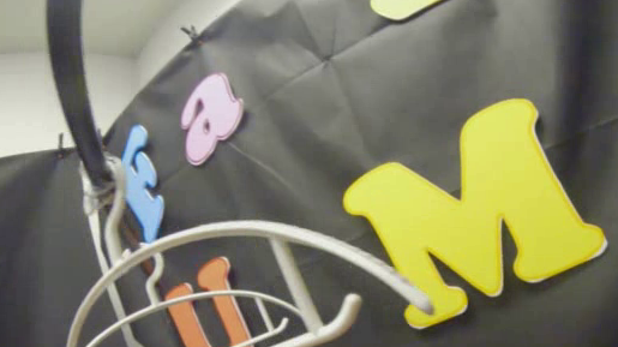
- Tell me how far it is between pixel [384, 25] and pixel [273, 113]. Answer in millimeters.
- About 300 mm apart.
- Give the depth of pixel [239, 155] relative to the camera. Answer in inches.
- Depth: 33.6 in.
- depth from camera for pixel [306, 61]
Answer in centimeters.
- About 79.8 cm.
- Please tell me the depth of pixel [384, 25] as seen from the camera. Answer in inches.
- 27.7 in, roughly.
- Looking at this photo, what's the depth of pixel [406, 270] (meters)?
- The depth is 0.562 m.
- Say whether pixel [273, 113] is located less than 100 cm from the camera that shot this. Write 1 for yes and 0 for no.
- 1
